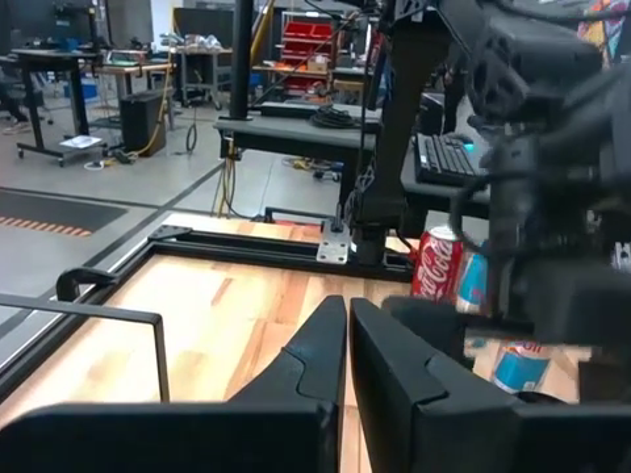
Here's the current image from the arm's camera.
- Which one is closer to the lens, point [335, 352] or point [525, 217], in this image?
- point [335, 352]
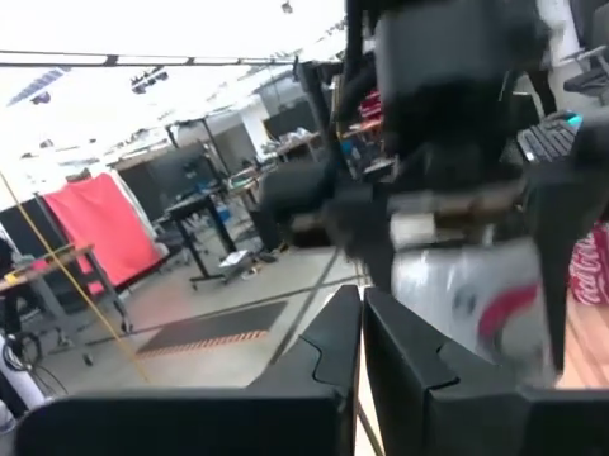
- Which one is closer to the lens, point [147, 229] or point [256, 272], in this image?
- point [256, 272]
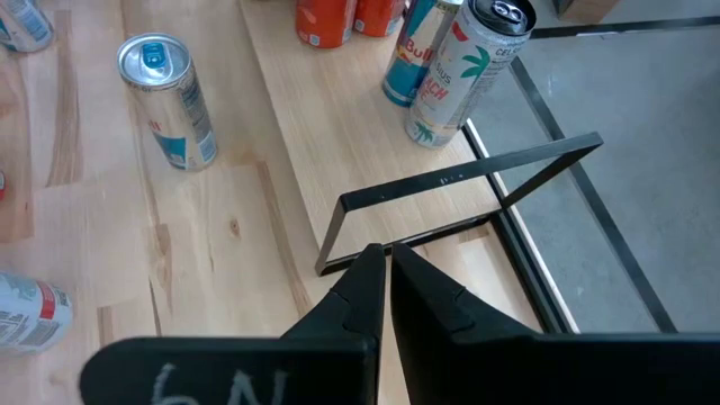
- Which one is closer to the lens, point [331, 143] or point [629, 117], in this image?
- point [331, 143]
